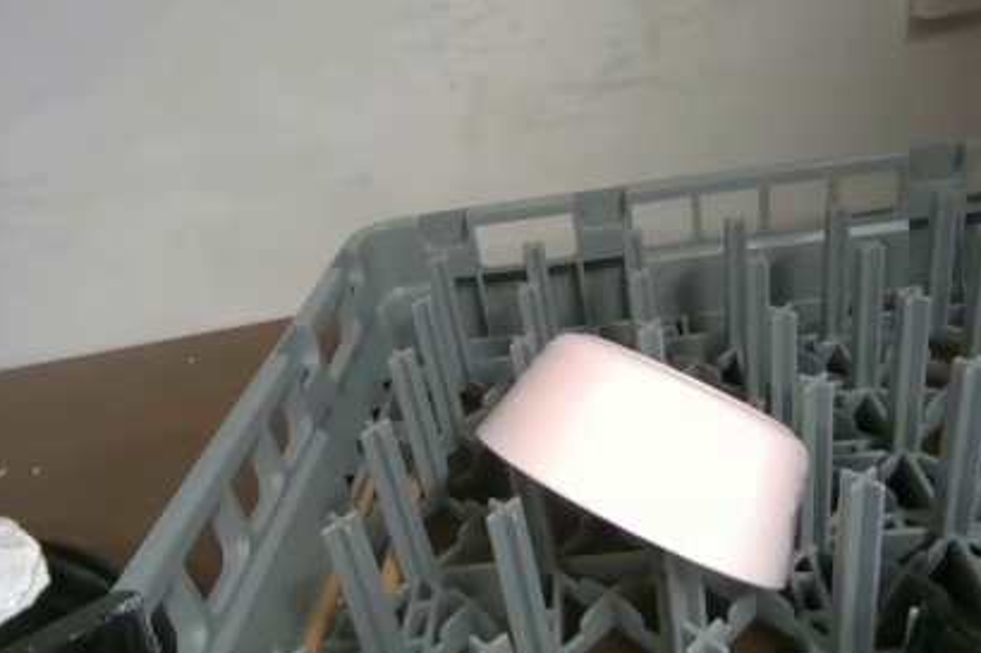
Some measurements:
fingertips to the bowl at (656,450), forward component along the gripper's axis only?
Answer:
approx. 133 mm
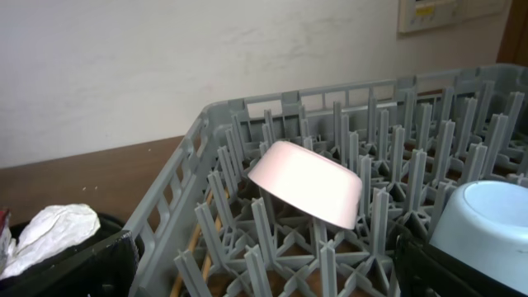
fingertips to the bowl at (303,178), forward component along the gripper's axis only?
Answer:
approx. 135 mm
